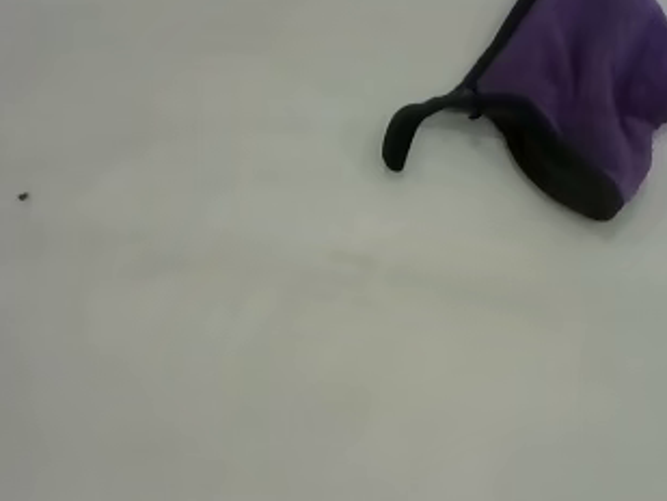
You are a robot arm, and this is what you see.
(1) what's the real distance the point at [232, 430] to the point at [29, 74]
Tell me briefly.
Solution: It comes to 20.2 centimeters.
(2) In terms of depth, which comes first from the camera: the point at [7, 128] or the point at [551, 454]? Tell me briefly.
Solution: The point at [551, 454] sits closer.
(3) What depth would a depth sensor at the camera report for the point at [29, 74]? Tell me briefly.
Solution: Close to 60.8 centimeters.
(4) Can you tell how far the point at [234, 275] is from the camera? Tell me briefly.
Solution: The point at [234, 275] sits about 55.0 centimeters away.
(5) From the point at [7, 128], how far is the point at [495, 327]? Tell me briefly.
Solution: Approximately 23.3 centimeters.
